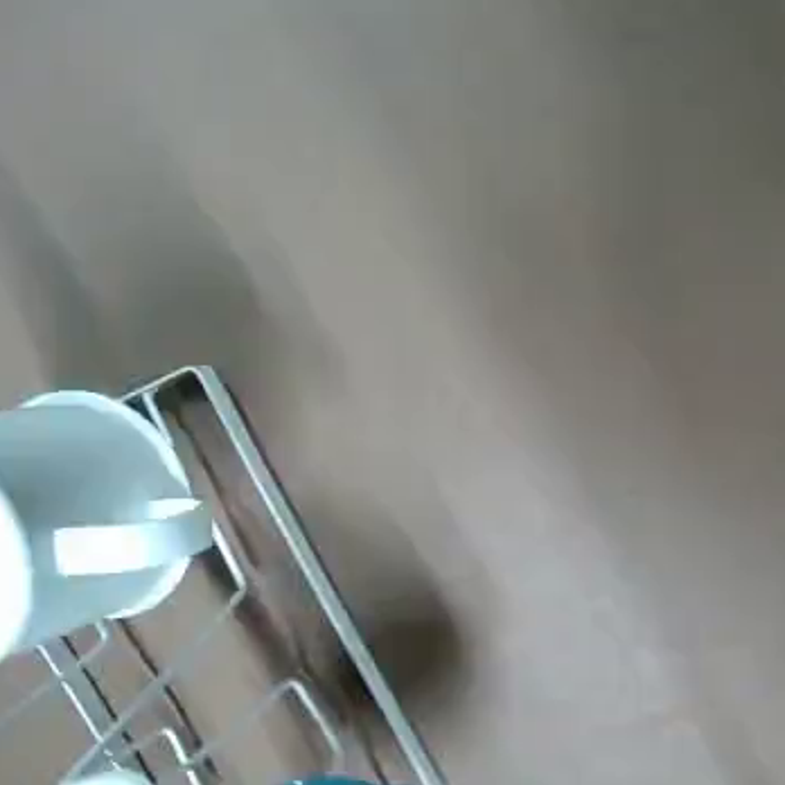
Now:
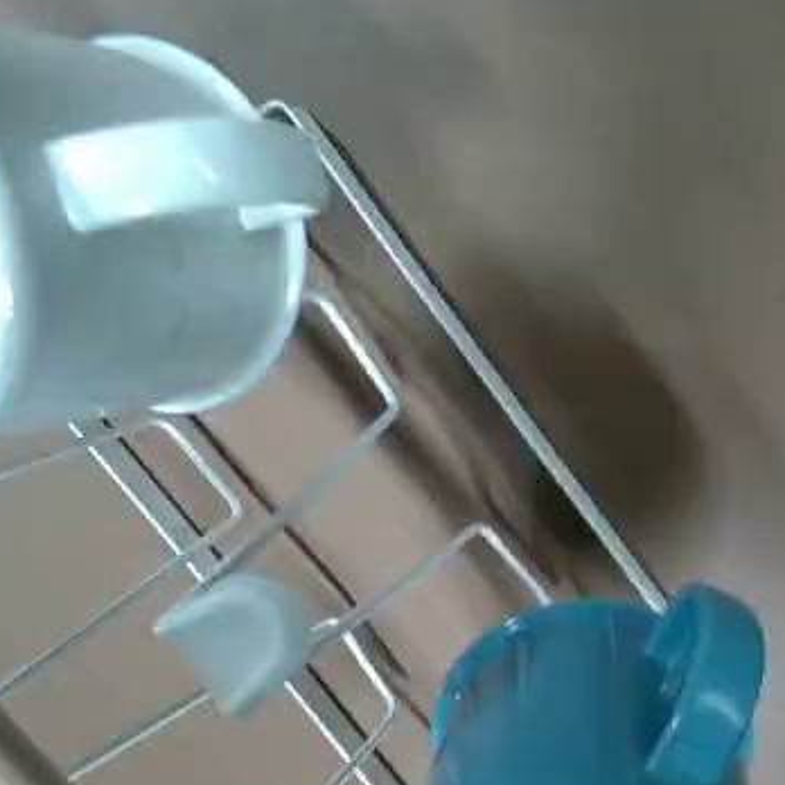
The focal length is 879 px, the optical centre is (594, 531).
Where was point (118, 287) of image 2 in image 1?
[75, 595]
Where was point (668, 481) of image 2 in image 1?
[436, 665]
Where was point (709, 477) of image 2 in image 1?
[466, 666]
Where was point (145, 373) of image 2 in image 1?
[77, 625]
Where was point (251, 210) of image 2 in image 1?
[163, 555]
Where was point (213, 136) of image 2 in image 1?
[149, 530]
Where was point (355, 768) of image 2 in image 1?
out of view
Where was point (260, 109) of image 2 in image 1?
[175, 358]
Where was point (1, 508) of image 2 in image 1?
out of view
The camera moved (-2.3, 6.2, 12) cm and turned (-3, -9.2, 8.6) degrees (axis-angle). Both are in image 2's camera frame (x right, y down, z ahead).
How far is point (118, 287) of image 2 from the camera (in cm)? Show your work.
Same point in image 1: (75, 595)
Lens distortion: small
With the camera's turn undone = (75, 595) rotated by (3, 9.2, -8.6) degrees = (262, 607)
Disparity in y = 607 - 287 = 320 px
Pixels from centre = 607 - 531 = 76 px
Depth = (focal length · move down - pixels from centre · move ahead) / disparity = (879 · 6.2 - 76 · 12) / 320 = (5449.8 - 912) / 320 = 4537.8 / 320 = 14.2 cm
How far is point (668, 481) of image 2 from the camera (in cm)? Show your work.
Same point in image 1: (436, 665)
Lens distortion: small
With the camera's turn undone = (436, 665) rotated by (3, 9.2, -8.6) degrees = (597, 628)
Disparity in y = 628 - 481 = 147 px
Pixels from centre = 628 - 531 = 97 px
Depth = (focal length · move down - pixels from centre · move ahead) / disparity = (879 · 6.2 - 97 · 12) / 147 = (5449.8 - 1164) / 147 = 4285.8 / 147 = 29.2 cm
